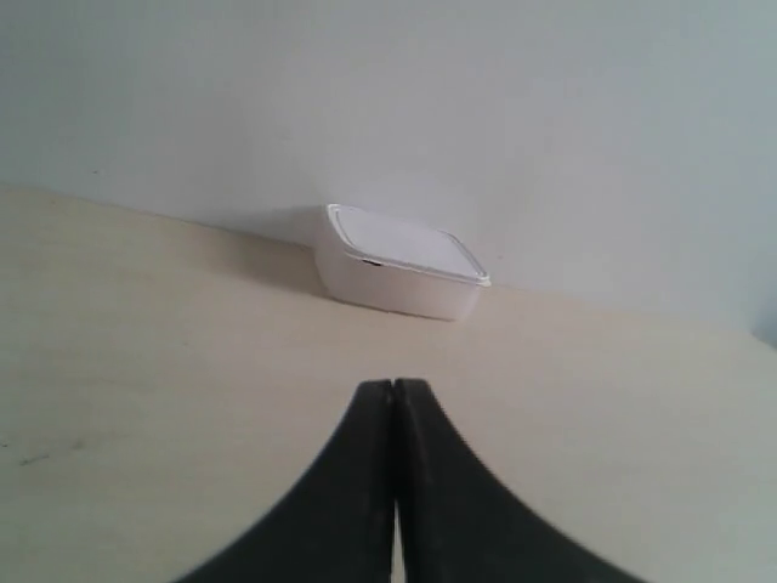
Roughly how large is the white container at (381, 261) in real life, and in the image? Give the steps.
Real span ~ 18.8 cm
Opposite edges: (316, 246), (481, 287)
Span in the image = sqrt((481 - 316)**2 + (287 - 246)**2) = 170 px
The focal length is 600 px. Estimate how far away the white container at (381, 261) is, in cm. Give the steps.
Distance = focal length * real span / span in the image = 600 * 18.8 / 170 = 66.4 cm
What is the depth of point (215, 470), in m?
0.372
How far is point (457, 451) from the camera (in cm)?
8.8
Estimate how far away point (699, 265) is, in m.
0.912
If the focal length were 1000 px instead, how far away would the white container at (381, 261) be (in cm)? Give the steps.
Distance = focal length * real span / span in the image = 1000 * 18.8 / 170 = 110.6 cm
